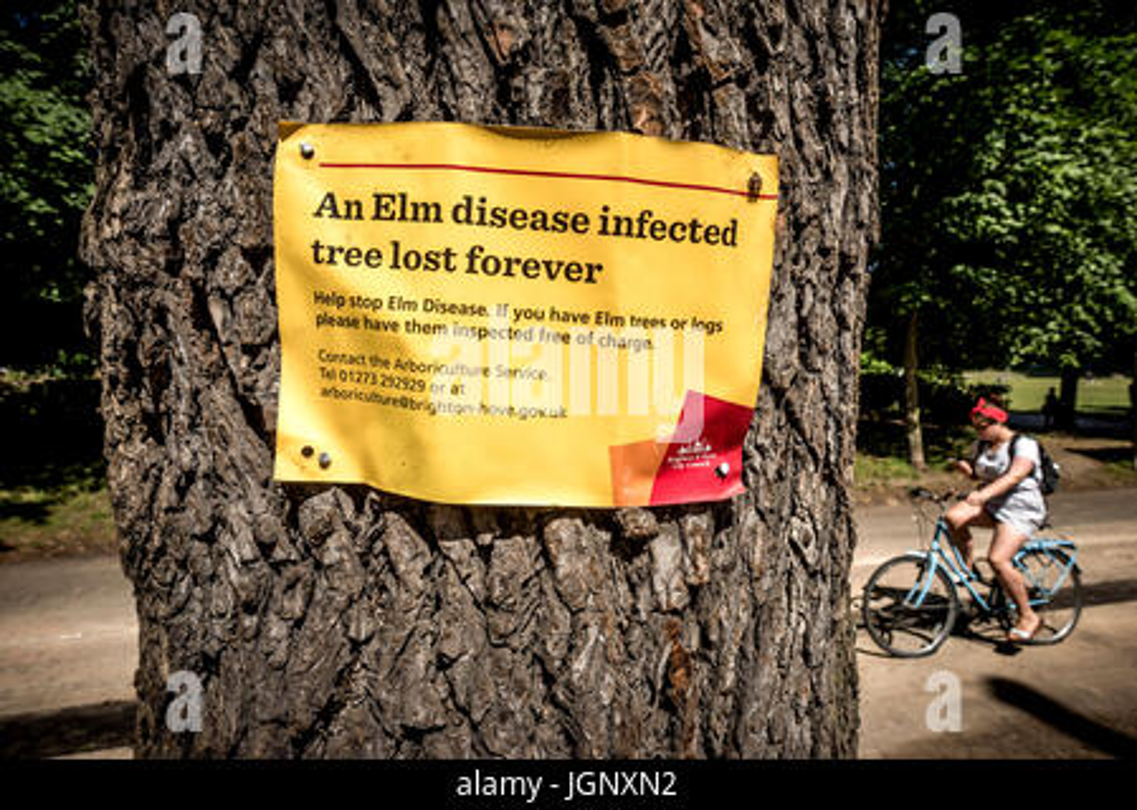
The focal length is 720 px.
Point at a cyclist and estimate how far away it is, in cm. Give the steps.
Location: (1001, 504)
Edges: (991, 403), (1014, 641)
Apparent size = √((1014 - 991)² + (641 - 403)²) = 239 px
Actual size ≈ 160.9 cm
Distance from the camera = focal length · actual size / apparent size = 720 · 160.9 / 239 = 484.7 cm
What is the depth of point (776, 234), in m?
1.88
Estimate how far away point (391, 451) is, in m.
1.82
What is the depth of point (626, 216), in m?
1.79
